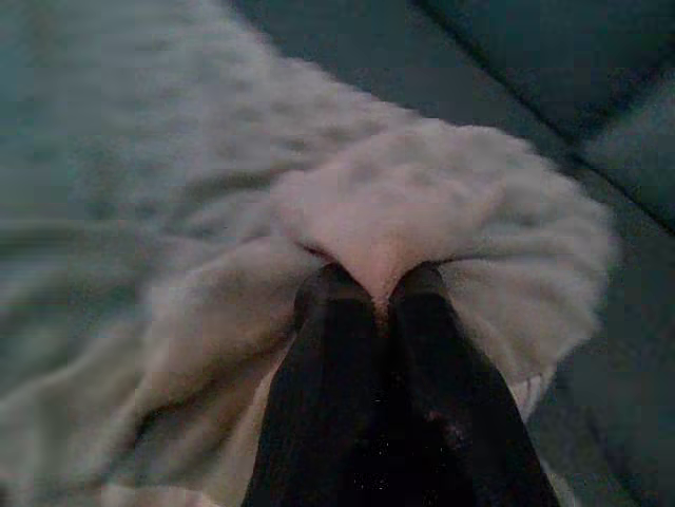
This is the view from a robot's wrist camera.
Tell me how far into the scene the pillow located at 390,211 sits, measured from the camera.
1. 2.7 centimetres 2. 5.1 centimetres 3. 18.0 centimetres 4. 9.6 centimetres
=> 4.
I'd like the distance from the camera to pixel 140,438.
1. 18.2 centimetres 2. 38.0 centimetres 3. 8.7 centimetres 4. 79.3 centimetres
=> 3.
I want to know how far pixel 94,458 is from the camera.
1. 8.1 centimetres 2. 4.0 centimetres
=> 1.
Checking: how far is pixel 599,173 from my camera right now?
1. 44.1 centimetres 2. 64.4 centimetres 3. 93.8 centimetres 4. 136.8 centimetres
=> 1.
